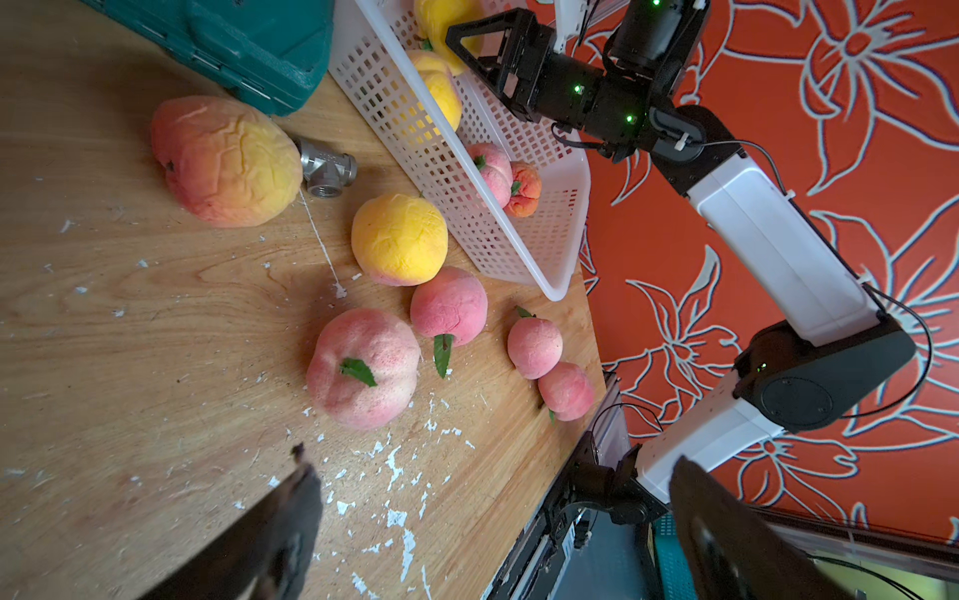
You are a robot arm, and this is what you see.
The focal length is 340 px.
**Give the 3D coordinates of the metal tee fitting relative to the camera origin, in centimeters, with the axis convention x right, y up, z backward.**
(-13.2, 9.6, -28.1)

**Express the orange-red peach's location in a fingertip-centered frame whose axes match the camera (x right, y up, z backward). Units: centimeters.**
(-15.0, 12.0, -9.7)

